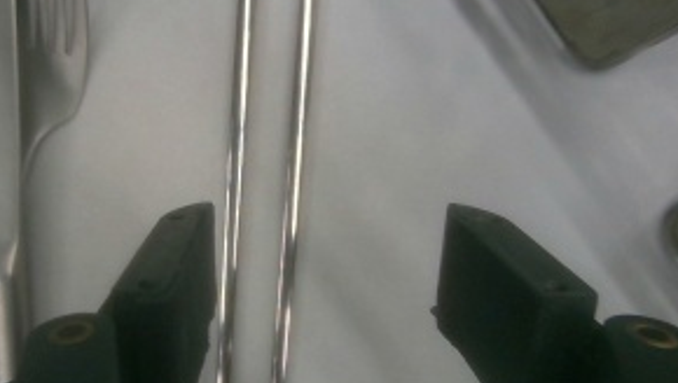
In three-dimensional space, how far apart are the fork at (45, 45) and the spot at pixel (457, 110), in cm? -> It's about 13.4 cm.
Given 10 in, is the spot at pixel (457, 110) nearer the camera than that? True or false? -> true
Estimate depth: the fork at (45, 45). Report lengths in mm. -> 152 mm.
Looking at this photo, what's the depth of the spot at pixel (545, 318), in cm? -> Roughly 7.2 cm.
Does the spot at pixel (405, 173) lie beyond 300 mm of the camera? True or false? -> false
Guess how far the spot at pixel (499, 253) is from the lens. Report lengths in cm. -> Estimated at 8.4 cm.
